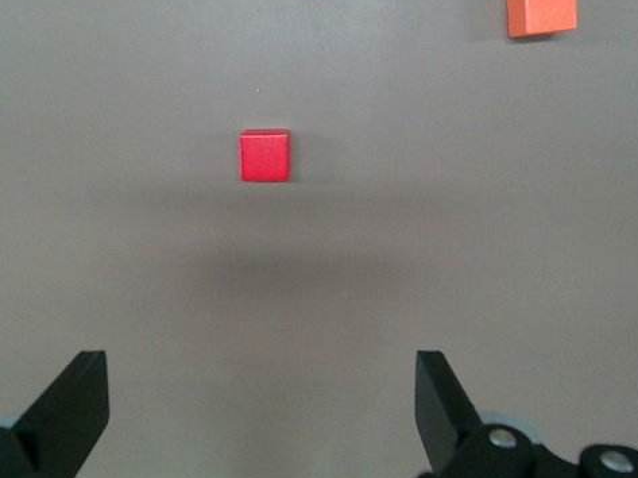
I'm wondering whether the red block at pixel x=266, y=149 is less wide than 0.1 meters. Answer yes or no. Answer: Yes
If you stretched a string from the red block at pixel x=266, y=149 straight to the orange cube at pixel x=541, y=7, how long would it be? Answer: 30.5 centimeters
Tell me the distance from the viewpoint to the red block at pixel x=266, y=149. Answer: 53.4 centimeters
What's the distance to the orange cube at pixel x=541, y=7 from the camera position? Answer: 51.0 centimeters
